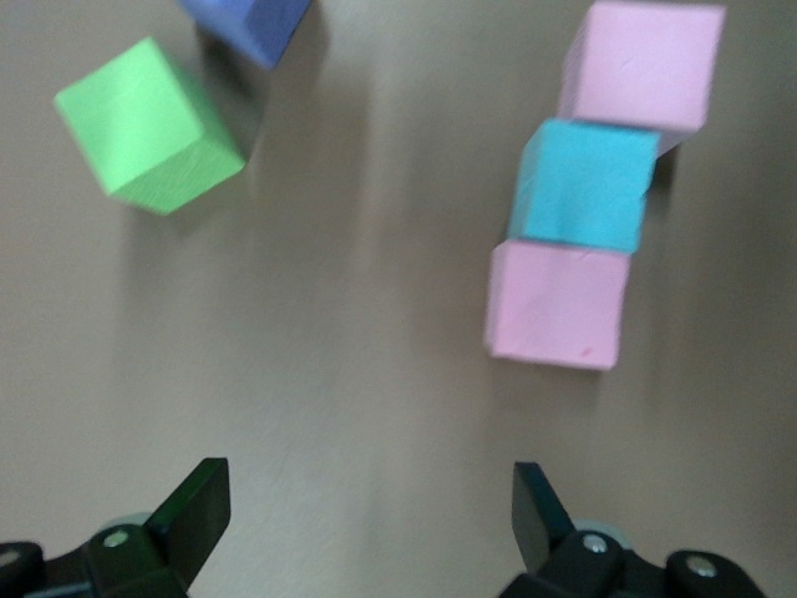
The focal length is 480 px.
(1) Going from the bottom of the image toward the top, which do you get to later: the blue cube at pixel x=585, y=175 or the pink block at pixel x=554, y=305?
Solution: the blue cube
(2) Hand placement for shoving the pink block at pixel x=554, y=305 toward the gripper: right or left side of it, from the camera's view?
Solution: right
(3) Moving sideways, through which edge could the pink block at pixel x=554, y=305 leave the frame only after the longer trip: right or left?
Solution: left
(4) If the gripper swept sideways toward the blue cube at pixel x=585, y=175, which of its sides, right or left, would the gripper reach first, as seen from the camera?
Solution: left
